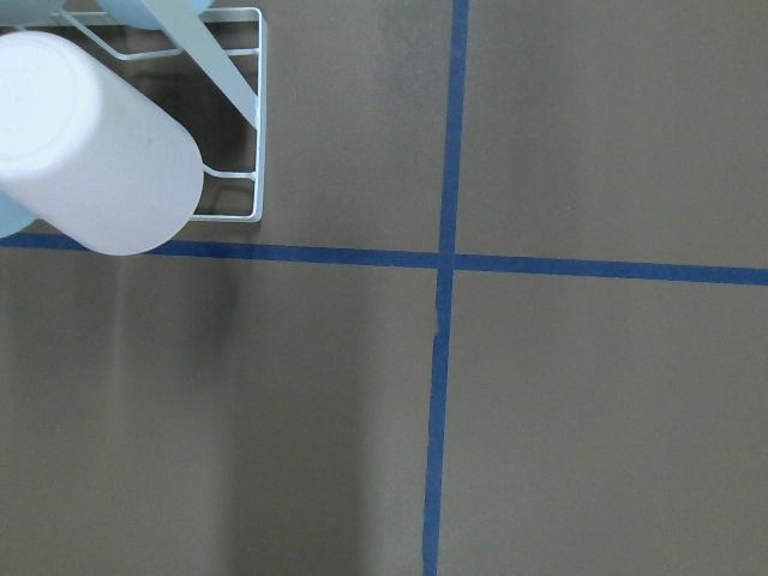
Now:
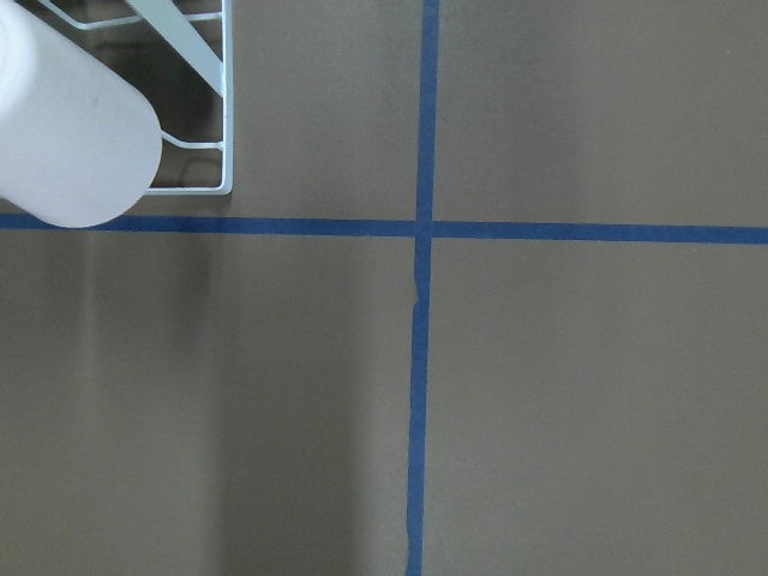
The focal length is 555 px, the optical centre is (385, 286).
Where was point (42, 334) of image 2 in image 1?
[71, 352]
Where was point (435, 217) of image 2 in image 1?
[457, 251]
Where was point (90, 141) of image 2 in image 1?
[143, 177]
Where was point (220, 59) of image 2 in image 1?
[255, 92]
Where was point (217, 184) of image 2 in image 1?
[248, 212]
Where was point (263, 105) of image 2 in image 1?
[294, 137]
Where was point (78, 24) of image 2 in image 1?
[119, 55]
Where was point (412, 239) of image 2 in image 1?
[434, 270]
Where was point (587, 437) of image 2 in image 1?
[600, 469]
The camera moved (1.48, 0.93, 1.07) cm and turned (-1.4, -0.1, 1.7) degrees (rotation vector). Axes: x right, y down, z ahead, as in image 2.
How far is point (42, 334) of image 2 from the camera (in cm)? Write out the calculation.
Match in image 1: (71, 352)
Lens distortion: small
With the camera's turn undone = (71, 352) rotated by (1.4, 0.1, -1.7) degrees = (75, 347)
Disparity in x = 75 - 42 = 33 px
Pixels from centre = 75 - 385 = -310 px
Depth = (focal length * move right - pixels from centre * move ahead) / disparity = (555 * 1.48 - (-310) * 1.07) / 33 = (821.4 - (-331.7)) / 33 = 1153.1 / 33 = 34.9 cm
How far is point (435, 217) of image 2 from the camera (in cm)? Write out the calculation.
Match in image 1: (457, 251)
Lens distortion: small
With the camera's turn undone = (457, 251) rotated by (1.4, 0.1, -1.7) degrees = (457, 235)
Disparity in x = 457 - 435 = 22 px
Pixels from centre = 457 - 385 = 72 px
Depth = (focal length * move right - pixels from centre * move ahead) / disparity = (555 * 1.48 - 72 * 1.07) / 22 = (821.4 - 77.04) / 22 = 744.36 / 22 = 33.8 cm
